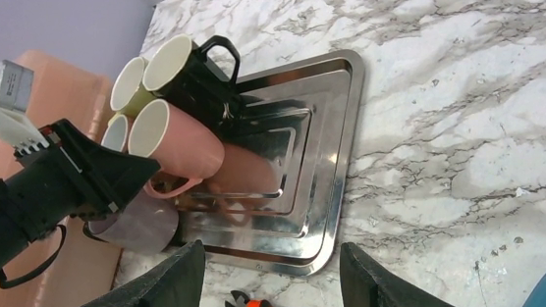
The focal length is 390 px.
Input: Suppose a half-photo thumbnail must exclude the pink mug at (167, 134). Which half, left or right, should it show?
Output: Right.
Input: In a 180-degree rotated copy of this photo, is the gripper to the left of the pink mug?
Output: Yes.
